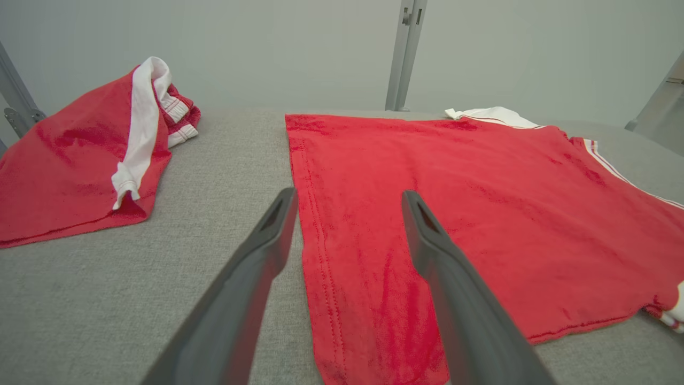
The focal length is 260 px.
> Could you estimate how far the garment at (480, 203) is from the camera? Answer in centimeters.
The garment at (480, 203) sits about 24.5 cm away.
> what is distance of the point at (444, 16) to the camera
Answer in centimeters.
Around 63.3 cm.
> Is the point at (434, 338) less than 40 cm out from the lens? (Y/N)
Y.
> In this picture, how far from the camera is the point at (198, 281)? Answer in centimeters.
I'd estimate 17.7 cm.
